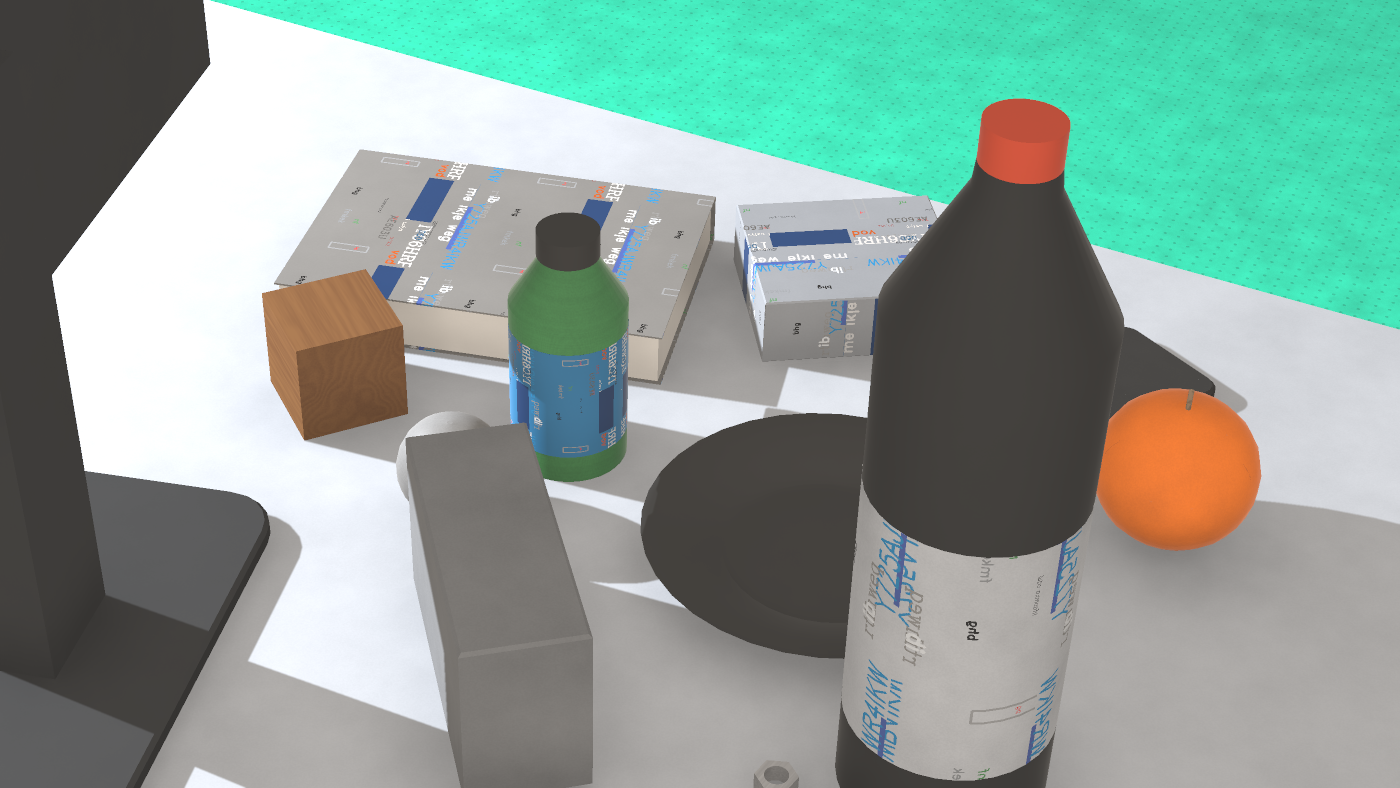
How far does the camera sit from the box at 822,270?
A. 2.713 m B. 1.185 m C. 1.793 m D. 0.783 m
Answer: B
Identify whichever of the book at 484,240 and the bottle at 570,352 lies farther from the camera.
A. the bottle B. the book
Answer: B
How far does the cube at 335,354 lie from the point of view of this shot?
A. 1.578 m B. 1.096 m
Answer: B
